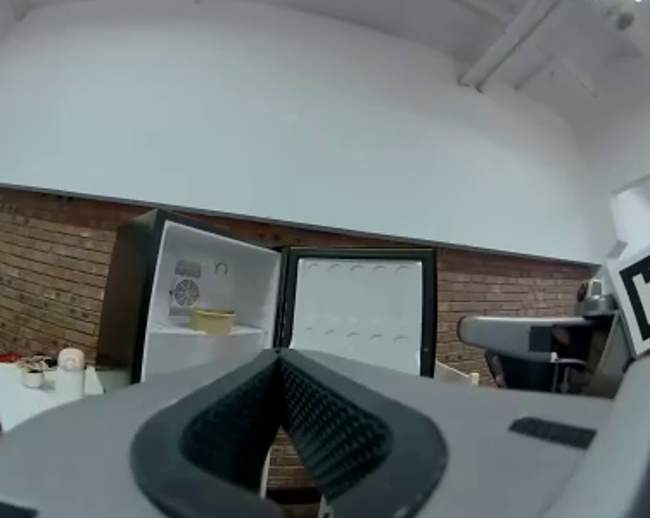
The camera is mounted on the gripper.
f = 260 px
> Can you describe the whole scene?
A gripper with dark textured fingers is in the foreground, facing a dark-edged fridge or freezer with its door wide open and a yellowish container inside. Behind it is a wall with brick below and plain white above. A white surface with a few items is on the left, and another grey device is on the right.
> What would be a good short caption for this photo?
Gripper facing an open fridge
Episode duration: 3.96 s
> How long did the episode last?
The episode lasted 3.96 seconds.
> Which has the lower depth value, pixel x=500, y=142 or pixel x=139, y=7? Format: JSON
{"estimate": "pixel x=139, y=7"}
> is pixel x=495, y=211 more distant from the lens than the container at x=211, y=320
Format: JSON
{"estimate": true}
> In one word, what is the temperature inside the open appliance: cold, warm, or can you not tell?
Unknown
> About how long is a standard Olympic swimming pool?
50 metres
